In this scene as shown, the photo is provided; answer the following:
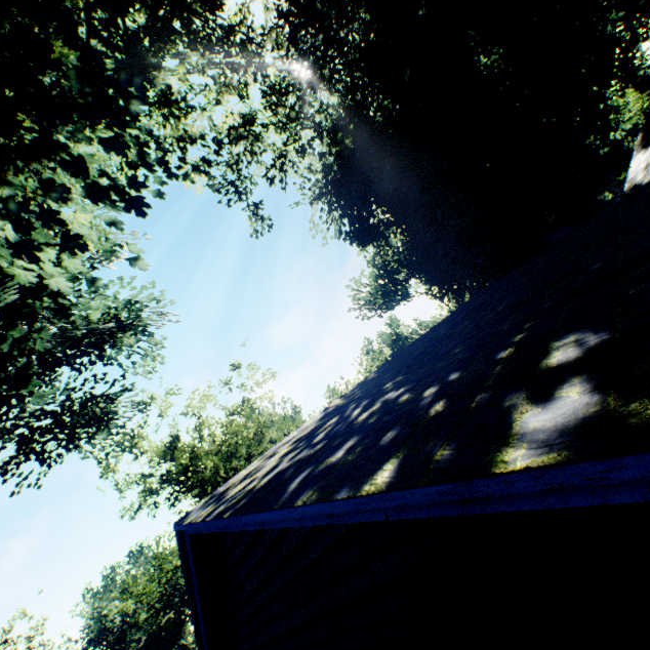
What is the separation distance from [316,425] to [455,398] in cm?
336

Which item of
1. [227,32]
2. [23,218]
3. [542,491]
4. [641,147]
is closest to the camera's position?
[542,491]

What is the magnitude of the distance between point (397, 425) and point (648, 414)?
162 centimetres

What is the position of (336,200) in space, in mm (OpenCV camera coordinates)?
(572, -5860, 15436)

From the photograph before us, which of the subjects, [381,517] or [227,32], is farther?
[227,32]

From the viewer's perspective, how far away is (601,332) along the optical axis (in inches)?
69.4

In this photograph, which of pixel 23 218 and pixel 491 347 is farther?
pixel 23 218

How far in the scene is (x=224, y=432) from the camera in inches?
953

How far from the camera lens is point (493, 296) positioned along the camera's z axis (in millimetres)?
7792

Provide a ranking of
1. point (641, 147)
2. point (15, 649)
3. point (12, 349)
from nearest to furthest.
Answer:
point (12, 349), point (641, 147), point (15, 649)

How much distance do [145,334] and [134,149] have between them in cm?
2181

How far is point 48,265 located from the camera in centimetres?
578

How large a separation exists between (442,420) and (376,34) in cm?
1398

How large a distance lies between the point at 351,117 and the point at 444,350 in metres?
15.9

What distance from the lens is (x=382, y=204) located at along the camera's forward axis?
16613mm

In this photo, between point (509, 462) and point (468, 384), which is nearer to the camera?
point (509, 462)

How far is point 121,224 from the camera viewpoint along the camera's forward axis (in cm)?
624

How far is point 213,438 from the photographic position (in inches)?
968

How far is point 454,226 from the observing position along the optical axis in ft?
46.4

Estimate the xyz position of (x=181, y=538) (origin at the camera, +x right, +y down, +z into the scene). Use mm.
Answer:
(-2004, 3004, 4618)

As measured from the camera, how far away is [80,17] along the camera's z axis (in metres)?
5.35

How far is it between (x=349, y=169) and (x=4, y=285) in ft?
46.3

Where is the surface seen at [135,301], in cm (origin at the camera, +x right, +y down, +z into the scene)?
(-1229, -150, 2141)
